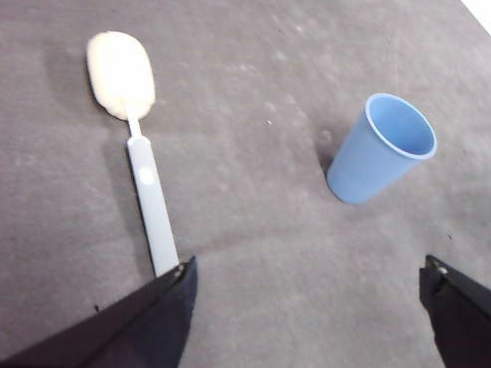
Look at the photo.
The TCP must translate sideways to align with the cup brush at pixel 135,141, by 15.4cm to the left.
The fingertips would come level with the cup brush at pixel 135,141 after a forward move of 27.0cm.
